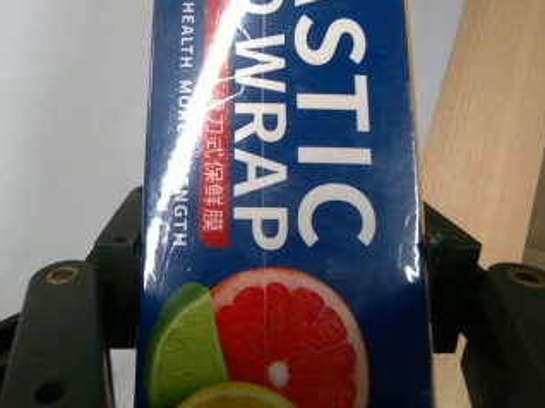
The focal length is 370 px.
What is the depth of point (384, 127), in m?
0.077
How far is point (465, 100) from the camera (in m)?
0.211
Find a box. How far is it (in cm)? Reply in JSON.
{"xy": [281, 210], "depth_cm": 7.3}
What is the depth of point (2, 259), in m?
0.175
